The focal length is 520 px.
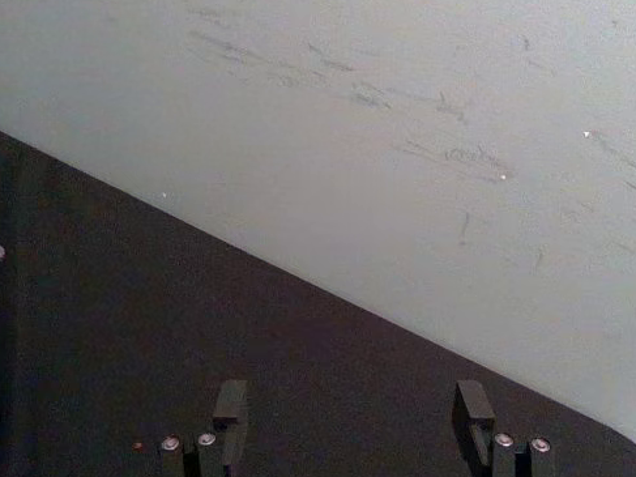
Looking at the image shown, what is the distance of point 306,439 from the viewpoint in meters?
0.322

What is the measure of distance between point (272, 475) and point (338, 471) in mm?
42

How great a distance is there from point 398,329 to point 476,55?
223 millimetres

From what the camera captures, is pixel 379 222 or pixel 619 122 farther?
pixel 379 222

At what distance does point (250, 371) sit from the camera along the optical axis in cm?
34.9

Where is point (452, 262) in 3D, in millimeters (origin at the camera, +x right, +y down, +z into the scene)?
(110, 19, 419)

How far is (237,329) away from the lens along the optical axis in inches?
14.77

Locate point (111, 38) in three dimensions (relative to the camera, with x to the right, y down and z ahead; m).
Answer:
(-0.176, -0.171, 0.439)

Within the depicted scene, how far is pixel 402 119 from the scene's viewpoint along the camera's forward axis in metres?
0.390

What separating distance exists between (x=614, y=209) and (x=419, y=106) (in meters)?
0.160

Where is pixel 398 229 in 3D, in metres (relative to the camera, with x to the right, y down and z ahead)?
(0.067, -0.008, 0.423)

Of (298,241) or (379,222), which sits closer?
(379,222)

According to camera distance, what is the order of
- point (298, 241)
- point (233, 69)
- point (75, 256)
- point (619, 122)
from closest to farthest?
point (619, 122) < point (75, 256) < point (233, 69) < point (298, 241)

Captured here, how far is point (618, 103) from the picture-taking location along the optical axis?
0.342 metres

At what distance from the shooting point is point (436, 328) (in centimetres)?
44.4

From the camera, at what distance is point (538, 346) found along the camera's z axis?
0.423 m

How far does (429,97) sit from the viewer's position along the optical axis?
37.8 centimetres

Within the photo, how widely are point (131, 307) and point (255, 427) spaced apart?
0.122 m

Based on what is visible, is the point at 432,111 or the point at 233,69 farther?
the point at 233,69

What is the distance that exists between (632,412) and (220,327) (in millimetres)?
344

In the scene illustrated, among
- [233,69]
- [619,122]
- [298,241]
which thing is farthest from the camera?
[298,241]

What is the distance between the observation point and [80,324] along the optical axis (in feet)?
1.095

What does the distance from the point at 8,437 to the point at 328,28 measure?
1.078ft
